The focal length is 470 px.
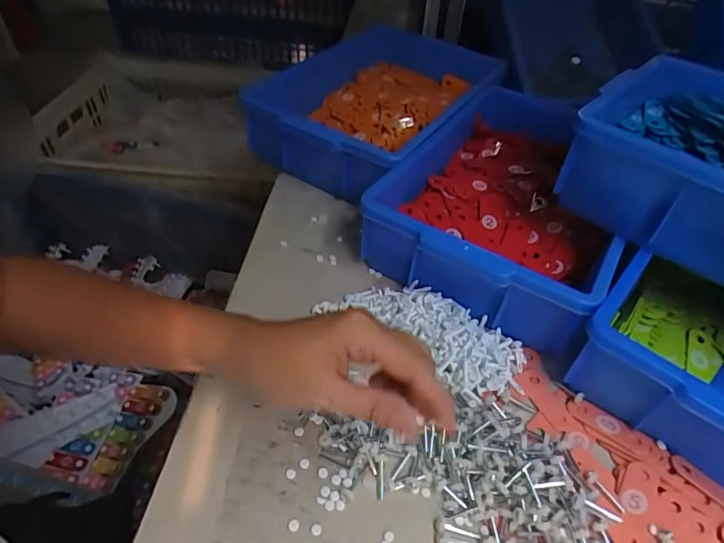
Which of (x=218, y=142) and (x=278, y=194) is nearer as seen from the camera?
(x=278, y=194)

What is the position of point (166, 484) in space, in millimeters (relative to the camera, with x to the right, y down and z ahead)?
(-149, 162, 362)

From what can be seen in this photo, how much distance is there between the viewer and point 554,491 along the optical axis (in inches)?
14.34

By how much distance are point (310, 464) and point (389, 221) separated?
0.225 m

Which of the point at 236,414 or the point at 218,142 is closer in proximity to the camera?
the point at 236,414

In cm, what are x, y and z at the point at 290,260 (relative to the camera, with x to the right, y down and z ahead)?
(-8.3, -1.3, 55.2)

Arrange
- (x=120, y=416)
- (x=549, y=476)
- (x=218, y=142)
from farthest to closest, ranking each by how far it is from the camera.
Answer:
(x=218, y=142), (x=120, y=416), (x=549, y=476)

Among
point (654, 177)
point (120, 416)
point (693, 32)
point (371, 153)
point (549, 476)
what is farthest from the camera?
point (120, 416)

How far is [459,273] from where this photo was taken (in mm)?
456

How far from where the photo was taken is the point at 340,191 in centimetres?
62.4

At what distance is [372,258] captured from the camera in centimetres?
52.1

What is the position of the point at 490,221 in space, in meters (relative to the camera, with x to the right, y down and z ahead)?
(0.148, -0.057, 0.543)

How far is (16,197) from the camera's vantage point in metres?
1.049

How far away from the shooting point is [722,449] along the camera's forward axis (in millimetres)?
366

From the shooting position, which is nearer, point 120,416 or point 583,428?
point 583,428

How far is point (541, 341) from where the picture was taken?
460 millimetres

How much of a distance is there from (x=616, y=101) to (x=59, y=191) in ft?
3.537

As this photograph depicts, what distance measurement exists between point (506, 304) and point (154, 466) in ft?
2.396

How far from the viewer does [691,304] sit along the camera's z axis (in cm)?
53.0

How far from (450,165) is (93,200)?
821 mm

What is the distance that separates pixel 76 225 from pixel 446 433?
1005mm

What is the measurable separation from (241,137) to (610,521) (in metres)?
1.101

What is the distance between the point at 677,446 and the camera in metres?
0.394
